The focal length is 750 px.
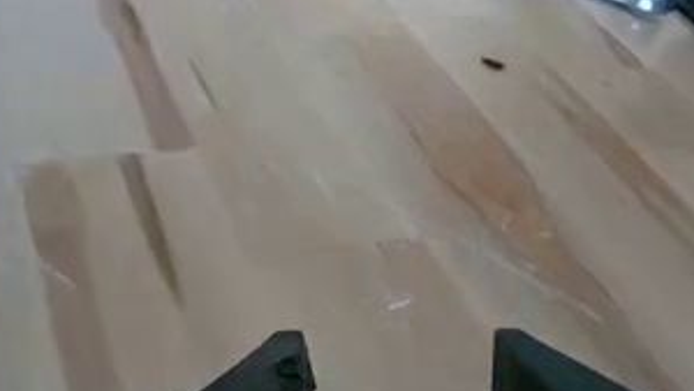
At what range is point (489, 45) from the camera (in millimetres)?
269

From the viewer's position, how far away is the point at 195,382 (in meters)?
0.141

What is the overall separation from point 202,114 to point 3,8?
0.071 metres

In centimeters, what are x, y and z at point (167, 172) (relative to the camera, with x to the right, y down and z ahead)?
(-4.4, -0.5, 18.3)

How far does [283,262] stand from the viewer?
0.556ft

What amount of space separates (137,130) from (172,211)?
30mm

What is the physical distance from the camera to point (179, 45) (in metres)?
0.226

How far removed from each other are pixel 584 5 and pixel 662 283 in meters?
0.154

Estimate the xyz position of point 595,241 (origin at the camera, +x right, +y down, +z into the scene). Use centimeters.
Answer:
(6.6, 1.2, 19.9)

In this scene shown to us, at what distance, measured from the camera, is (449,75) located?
0.809 feet

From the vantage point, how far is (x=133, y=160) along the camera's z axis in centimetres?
18.3

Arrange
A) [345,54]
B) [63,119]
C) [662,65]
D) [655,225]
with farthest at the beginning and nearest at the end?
1. [662,65]
2. [345,54]
3. [655,225]
4. [63,119]

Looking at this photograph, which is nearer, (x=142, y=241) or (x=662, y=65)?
(x=142, y=241)

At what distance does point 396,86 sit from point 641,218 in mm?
82

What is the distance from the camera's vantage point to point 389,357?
0.156m

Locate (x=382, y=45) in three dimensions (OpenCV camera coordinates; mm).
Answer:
(12, -49, 251)

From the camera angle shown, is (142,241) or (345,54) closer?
(142,241)

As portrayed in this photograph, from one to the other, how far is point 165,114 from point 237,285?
6.1 centimetres

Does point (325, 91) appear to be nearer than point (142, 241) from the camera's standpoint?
No

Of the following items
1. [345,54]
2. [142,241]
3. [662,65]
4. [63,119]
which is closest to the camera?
[142,241]

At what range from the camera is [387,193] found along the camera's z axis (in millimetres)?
195

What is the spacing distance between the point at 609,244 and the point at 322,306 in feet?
0.281

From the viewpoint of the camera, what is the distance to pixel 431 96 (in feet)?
0.770
